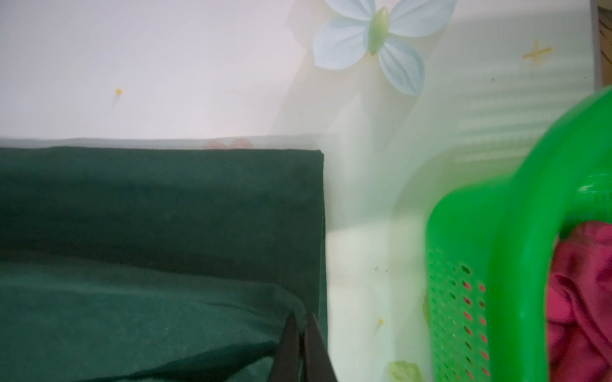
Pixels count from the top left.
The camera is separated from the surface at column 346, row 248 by 6 in.
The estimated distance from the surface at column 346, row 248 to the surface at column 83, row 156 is 8 in.
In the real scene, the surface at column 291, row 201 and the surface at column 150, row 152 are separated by 4 in, point to point.
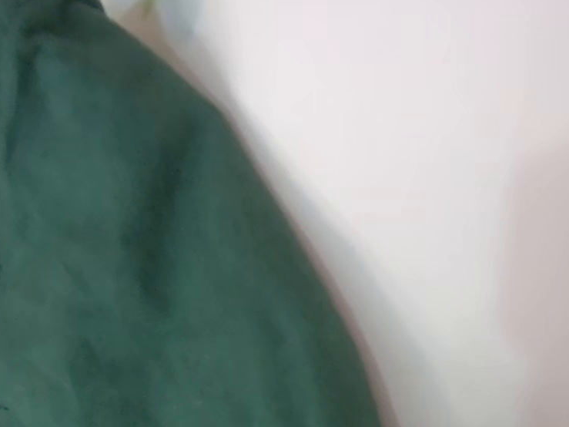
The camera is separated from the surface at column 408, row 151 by 4 in.
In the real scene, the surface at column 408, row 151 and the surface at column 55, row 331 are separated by 4 in, point to point.
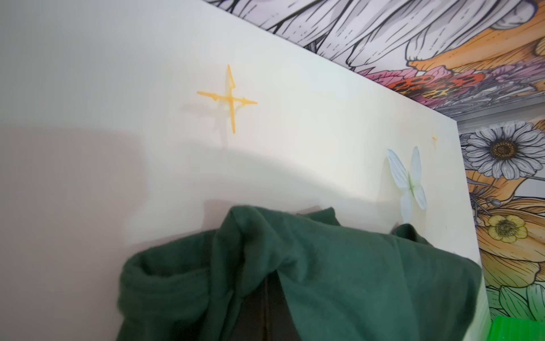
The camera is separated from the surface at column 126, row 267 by 3 in.
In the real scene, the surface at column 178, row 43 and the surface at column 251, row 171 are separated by 3 in, point to point.
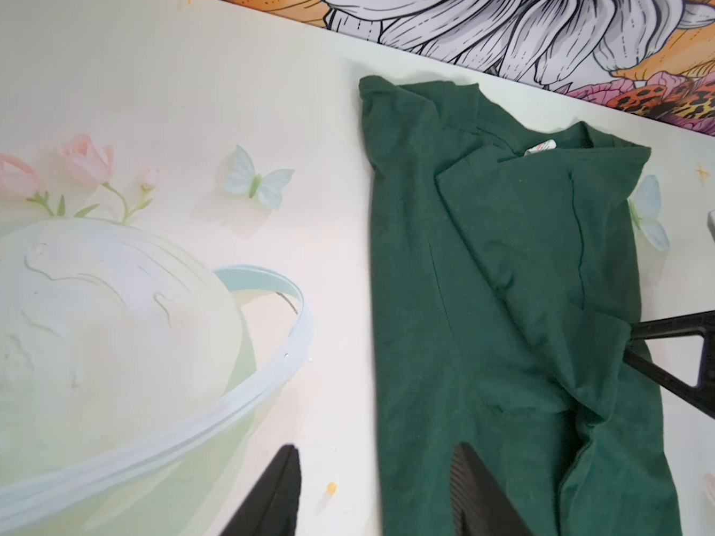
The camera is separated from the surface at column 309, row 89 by 11 in.
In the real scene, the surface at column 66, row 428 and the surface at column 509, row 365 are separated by 11 in, point to point.
